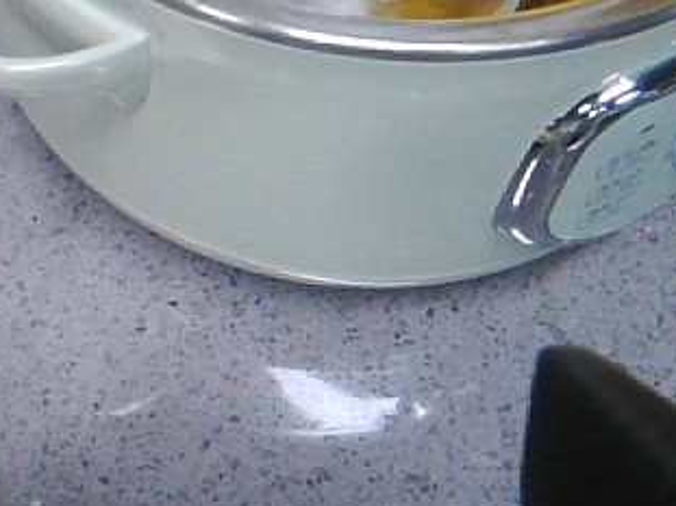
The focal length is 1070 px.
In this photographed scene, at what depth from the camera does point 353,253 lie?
29.4 cm

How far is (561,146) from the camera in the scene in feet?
0.85

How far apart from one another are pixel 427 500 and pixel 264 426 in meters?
0.05

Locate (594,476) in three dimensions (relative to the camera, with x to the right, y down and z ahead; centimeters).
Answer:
(2.4, 2.1, 11.1)

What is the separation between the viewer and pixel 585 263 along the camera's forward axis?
1.186 feet

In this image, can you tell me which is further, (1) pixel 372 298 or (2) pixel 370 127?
(1) pixel 372 298

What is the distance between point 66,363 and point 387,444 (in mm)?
99

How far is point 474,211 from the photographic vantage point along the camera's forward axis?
10.98 inches

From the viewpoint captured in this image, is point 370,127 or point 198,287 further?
point 198,287

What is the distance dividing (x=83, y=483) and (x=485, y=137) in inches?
6.04

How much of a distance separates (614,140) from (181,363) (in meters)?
0.14

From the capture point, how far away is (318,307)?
13.55 inches

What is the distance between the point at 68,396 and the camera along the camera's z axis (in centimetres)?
32.2

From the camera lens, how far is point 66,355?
1.074 feet

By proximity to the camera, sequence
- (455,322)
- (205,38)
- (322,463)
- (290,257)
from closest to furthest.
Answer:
(205,38) → (290,257) → (322,463) → (455,322)

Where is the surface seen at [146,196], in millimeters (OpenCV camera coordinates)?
(-53, -16, 299)

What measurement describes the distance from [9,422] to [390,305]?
122 mm

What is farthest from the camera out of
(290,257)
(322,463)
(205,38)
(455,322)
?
(455,322)

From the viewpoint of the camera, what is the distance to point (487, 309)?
350 millimetres

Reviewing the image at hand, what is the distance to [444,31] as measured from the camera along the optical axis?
229 millimetres

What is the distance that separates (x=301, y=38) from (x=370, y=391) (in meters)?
0.14

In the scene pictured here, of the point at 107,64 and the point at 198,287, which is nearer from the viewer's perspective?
the point at 107,64

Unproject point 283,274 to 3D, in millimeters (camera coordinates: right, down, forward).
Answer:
(-15, 6, 309)
